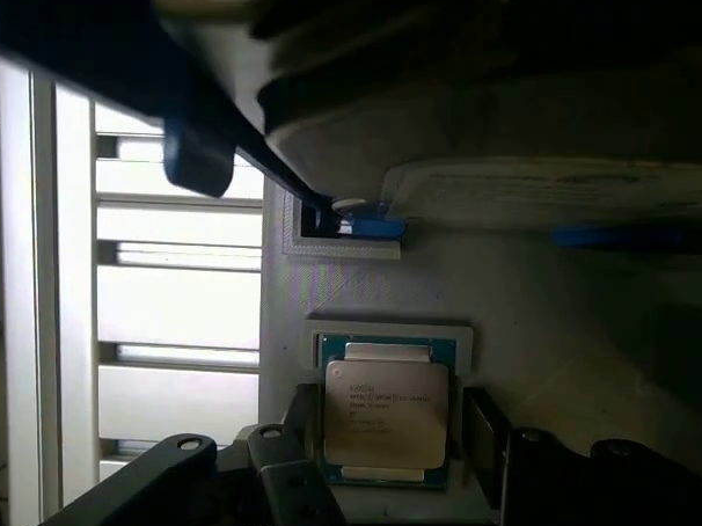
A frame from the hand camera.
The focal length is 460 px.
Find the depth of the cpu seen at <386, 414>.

Around 15.1 centimeters.

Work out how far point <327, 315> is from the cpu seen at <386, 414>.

Around 4.0 centimeters.

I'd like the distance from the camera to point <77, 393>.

Around 17.9 centimeters.

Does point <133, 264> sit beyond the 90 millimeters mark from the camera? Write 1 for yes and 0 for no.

1

